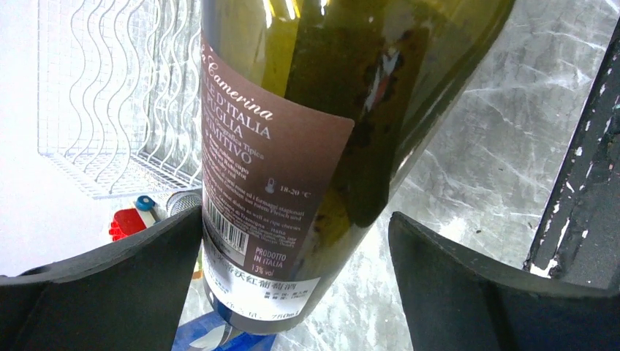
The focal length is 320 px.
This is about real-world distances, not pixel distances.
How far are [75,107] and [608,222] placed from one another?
629 mm

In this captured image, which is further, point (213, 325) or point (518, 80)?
point (213, 325)

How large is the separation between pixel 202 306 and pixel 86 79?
40.4 cm

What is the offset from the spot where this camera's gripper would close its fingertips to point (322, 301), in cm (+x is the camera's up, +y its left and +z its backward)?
(-11.4, -2.0, -18.4)

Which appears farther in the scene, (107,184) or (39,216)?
(39,216)

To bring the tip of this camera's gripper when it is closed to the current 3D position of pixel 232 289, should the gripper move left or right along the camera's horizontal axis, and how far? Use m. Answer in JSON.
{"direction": "left", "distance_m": 0.027}

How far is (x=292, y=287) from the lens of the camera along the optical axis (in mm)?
128

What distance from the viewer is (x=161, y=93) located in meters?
0.509

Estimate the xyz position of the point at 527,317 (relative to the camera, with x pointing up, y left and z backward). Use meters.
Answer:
(-0.026, -0.041, -0.059)

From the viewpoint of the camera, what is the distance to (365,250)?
29.9cm

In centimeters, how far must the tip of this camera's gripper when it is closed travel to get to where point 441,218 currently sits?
15.4

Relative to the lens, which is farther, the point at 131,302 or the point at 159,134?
the point at 159,134

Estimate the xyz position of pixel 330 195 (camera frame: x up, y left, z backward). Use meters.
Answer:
(-0.005, -0.006, -0.088)

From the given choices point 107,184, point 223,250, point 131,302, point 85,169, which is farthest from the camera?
point 85,169

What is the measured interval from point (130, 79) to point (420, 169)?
542mm

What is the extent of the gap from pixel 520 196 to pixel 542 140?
0.131ft

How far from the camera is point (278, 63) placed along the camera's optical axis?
65 millimetres

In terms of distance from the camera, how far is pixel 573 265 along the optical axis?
20.3 cm

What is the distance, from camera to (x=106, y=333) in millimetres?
74

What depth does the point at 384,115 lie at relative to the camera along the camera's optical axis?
70mm

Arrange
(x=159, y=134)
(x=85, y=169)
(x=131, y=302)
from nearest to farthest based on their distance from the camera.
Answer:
(x=131, y=302) < (x=85, y=169) < (x=159, y=134)

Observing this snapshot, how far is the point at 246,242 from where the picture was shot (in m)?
0.108

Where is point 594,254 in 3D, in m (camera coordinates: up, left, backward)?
(-0.049, -0.179, -0.196)

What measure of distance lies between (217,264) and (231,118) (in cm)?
7.6

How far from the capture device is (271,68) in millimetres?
66

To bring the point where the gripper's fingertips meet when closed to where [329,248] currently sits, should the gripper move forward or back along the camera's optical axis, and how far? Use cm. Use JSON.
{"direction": "back", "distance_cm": 3.8}

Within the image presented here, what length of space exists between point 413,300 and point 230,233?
0.071 meters
